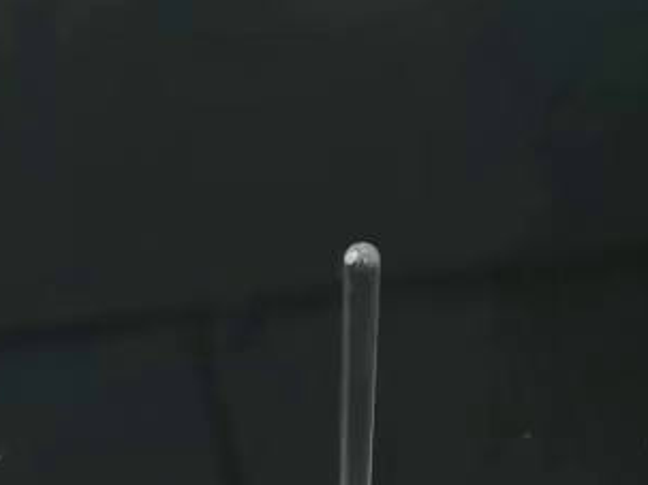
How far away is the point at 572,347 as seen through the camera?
1.989ft

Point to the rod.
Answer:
[356, 468]

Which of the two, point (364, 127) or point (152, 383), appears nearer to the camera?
point (152, 383)

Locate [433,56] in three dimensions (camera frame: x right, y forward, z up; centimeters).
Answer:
(6.3, 77.5, 10.9)

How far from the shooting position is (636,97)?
74.8 centimetres

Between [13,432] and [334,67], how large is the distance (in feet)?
1.023

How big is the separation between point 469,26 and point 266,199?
0.655 ft

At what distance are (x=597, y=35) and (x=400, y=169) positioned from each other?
0.175 metres

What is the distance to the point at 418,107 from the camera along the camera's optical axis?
73.8cm

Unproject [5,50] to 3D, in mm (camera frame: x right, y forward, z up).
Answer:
(-192, 775, 117)

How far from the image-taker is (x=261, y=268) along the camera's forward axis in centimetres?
64.0

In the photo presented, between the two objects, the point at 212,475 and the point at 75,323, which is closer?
the point at 212,475

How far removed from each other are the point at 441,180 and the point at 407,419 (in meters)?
0.164

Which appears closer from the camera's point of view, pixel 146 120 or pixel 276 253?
pixel 276 253

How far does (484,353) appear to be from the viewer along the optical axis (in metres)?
0.603

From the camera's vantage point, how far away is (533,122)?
0.730 metres

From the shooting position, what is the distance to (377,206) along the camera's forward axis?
67.5cm

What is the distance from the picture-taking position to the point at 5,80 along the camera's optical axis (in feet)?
2.465
